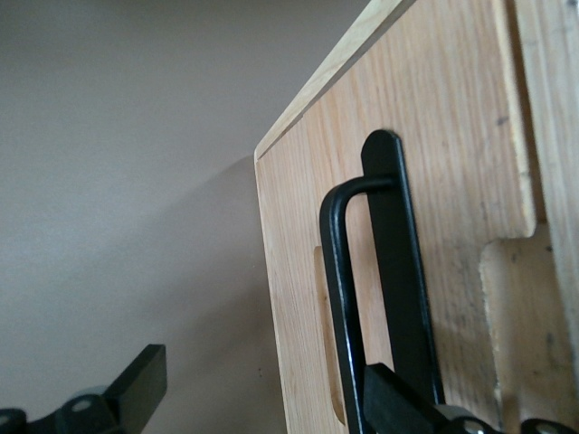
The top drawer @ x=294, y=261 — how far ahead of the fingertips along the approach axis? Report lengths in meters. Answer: 0.14
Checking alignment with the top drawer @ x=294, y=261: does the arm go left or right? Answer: right
